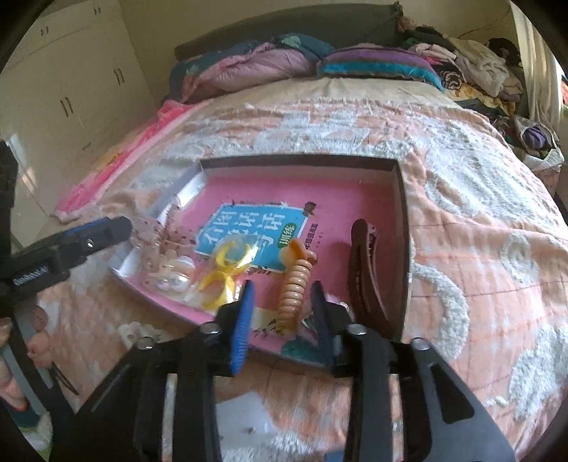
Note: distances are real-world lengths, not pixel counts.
Point (x=319, y=229) lies at a distance from point (x=337, y=285) of about 7 cm.
Point (x=327, y=331) lies at a distance from point (x=118, y=296) of about 27 cm.
Point (x=465, y=273) lies at a distance from point (x=444, y=192) of about 12 cm.
From the lens, point (x=220, y=90) is about 104 cm away.
Given point (x=465, y=273) and point (x=319, y=229), the farther one from the lens is point (x=319, y=229).
Measured from the camera, point (x=118, y=296) sits behind point (x=327, y=331) by 14 cm.
